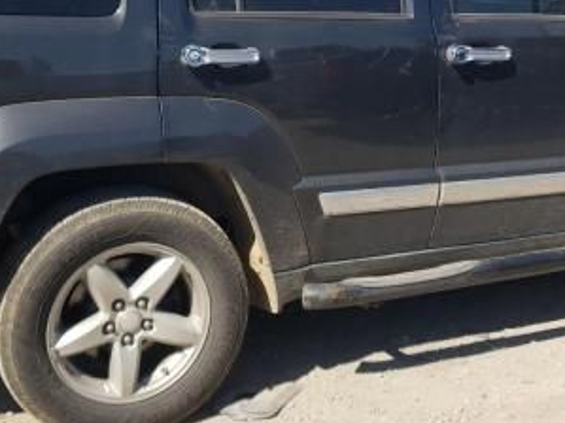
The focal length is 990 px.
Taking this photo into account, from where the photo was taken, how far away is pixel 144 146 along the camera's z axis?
3109mm

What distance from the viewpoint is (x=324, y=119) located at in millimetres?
3391

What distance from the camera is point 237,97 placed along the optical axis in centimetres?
324

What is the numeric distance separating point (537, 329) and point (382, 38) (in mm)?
1591

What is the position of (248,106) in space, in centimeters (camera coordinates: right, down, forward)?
(-11, -35, 326)

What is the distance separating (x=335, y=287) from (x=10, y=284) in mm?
1123

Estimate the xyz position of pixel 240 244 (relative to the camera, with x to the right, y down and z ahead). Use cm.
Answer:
(-15, 12, 360)

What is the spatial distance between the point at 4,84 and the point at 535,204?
6.83 ft

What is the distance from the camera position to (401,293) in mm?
3640

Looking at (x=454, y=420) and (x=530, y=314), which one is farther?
(x=530, y=314)

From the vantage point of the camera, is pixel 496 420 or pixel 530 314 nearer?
pixel 496 420

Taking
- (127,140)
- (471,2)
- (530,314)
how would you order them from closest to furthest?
(127,140), (471,2), (530,314)

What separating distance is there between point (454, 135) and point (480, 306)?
1.18 meters

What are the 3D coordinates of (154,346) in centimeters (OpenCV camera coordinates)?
(-44, 46, 348)

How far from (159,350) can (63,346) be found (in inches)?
14.9

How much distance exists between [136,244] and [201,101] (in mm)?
509

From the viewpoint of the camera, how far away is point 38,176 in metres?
3.01

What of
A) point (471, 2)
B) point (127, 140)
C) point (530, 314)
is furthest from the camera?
point (530, 314)

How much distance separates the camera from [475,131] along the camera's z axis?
12.1ft

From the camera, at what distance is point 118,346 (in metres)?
3.31

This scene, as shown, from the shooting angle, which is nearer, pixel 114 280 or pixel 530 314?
pixel 114 280

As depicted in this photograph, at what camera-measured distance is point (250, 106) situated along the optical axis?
3266 mm

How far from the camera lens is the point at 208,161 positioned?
127 inches
